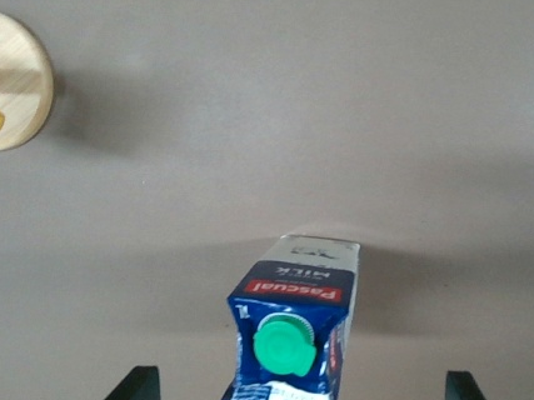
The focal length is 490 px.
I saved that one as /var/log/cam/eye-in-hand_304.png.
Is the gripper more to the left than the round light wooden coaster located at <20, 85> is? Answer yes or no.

No

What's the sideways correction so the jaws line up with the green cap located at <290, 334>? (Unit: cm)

1.4 cm left

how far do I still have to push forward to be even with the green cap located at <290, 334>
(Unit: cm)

About 10.1 cm

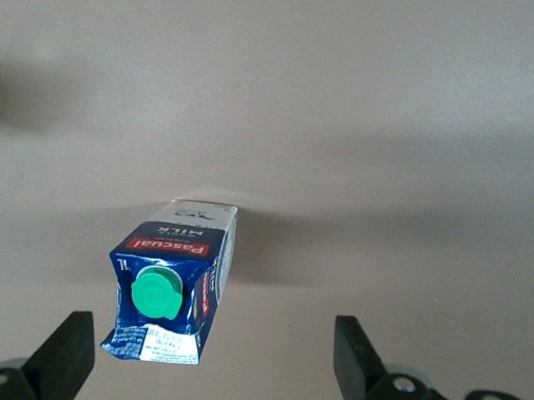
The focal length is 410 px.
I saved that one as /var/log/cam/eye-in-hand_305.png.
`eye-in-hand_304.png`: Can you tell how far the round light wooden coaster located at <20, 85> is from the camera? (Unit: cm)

About 44.8 cm

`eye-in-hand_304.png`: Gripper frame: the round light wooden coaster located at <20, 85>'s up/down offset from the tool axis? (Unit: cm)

15.7 cm up

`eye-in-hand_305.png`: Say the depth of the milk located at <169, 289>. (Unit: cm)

About 26.4 cm

